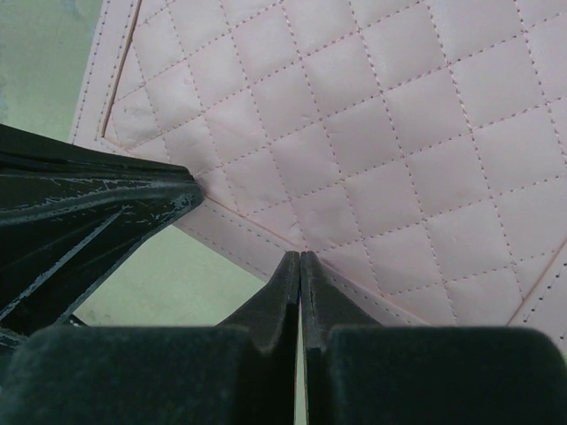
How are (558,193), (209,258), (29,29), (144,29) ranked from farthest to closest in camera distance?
(29,29) → (209,258) → (144,29) → (558,193)

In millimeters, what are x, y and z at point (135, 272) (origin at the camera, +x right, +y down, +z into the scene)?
(-126, 51, 334)

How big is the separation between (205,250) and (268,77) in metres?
0.18

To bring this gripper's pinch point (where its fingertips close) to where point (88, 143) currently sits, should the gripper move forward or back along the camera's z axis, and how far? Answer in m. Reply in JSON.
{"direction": "forward", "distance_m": 0.039}

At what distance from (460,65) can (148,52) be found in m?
0.13

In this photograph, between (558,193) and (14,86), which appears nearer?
(558,193)

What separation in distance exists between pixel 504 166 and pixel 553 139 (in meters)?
0.02

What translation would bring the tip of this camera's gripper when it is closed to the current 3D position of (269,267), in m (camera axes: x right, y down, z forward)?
(-0.012, 0.006, 0.012)

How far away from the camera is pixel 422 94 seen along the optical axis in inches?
5.10

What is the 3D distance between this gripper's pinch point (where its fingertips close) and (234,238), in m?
0.03

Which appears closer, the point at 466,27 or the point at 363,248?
the point at 466,27

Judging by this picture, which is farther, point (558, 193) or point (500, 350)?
point (558, 193)

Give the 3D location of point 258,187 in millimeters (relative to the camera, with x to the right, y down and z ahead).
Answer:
(-10, -10, 159)

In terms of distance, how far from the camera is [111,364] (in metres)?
0.03

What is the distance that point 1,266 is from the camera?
0.12 metres

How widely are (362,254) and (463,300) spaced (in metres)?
0.04

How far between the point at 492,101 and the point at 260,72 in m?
0.08

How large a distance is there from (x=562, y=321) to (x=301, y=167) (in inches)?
4.13

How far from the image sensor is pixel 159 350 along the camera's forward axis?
0.03 metres

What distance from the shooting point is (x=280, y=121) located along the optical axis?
15.1 centimetres

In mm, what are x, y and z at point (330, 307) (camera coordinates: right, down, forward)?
(11, 22, 88)

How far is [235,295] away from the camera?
11.75 inches

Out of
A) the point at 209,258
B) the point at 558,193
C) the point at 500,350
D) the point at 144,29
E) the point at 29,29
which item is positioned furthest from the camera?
the point at 29,29

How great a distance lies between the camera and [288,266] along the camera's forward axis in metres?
0.12

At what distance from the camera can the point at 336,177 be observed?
5.73 inches

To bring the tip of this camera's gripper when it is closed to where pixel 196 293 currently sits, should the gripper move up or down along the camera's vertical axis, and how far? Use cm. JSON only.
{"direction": "down", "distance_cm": 4.8}

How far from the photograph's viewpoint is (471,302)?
0.432 feet
